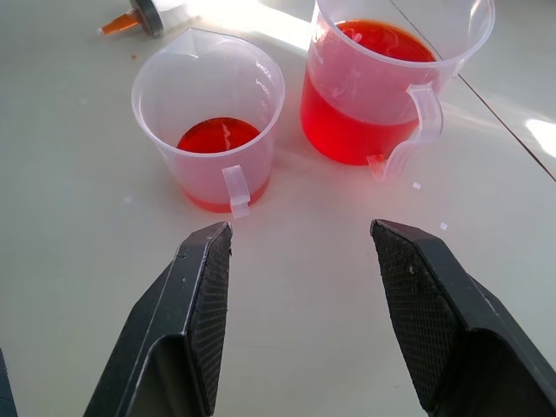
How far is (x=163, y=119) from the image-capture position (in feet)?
0.686

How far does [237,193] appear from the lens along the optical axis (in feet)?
0.607

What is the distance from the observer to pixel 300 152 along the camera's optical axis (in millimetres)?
263

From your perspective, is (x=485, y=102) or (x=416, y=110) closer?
(x=416, y=110)

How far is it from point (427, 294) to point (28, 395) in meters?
0.226

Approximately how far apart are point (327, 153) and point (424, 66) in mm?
99

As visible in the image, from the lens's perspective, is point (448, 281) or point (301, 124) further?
point (301, 124)

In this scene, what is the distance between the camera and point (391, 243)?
0.289 feet

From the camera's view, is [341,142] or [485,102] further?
[485,102]

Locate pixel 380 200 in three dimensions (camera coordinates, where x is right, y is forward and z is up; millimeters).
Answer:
(76, 247, 5)

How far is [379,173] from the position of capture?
0.237m

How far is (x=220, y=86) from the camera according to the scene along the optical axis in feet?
0.734

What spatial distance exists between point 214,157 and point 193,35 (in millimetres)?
84

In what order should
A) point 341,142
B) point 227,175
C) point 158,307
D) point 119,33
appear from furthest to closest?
point 119,33 → point 341,142 → point 227,175 → point 158,307

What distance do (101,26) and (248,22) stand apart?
131mm

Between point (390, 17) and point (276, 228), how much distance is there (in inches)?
6.58

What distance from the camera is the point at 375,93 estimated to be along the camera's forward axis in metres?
0.189

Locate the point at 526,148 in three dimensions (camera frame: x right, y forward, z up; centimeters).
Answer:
(21.2, 28.3, 5.0)

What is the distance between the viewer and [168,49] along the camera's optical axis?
0.192 m

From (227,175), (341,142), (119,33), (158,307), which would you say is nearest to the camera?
(158,307)

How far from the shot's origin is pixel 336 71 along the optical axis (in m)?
0.196

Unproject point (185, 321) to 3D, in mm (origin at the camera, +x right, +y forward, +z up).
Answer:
(-16, 60, -20)

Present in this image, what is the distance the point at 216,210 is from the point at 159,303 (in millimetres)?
171
